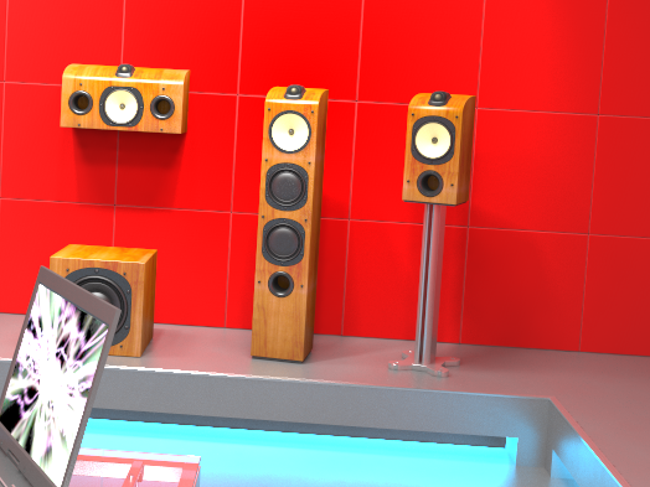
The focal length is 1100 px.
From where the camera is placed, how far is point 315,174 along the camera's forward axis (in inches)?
163

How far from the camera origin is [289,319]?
13.7ft

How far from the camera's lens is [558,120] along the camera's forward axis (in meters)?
4.64

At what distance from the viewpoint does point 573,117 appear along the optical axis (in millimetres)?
4635

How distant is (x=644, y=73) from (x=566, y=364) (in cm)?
124

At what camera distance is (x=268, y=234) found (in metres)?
4.16

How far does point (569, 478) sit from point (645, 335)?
3.53 feet

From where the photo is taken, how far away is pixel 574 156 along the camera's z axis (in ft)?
15.3

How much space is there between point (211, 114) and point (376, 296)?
3.42 ft

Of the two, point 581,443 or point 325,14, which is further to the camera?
point 325,14

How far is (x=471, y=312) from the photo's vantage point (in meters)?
4.74

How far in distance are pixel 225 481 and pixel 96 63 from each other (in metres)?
1.92

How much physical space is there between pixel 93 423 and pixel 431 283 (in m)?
1.37

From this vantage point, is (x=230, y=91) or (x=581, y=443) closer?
(x=581, y=443)

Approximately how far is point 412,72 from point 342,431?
151cm

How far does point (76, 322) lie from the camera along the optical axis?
4.95 feet

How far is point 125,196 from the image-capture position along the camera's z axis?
15.2 feet

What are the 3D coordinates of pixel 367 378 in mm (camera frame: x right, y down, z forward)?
(153, 489, 4062)

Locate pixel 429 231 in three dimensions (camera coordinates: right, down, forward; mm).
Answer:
(394, -49, 4208)

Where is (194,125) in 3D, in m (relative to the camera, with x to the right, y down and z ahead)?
(-0.55, -0.50, 4.61)
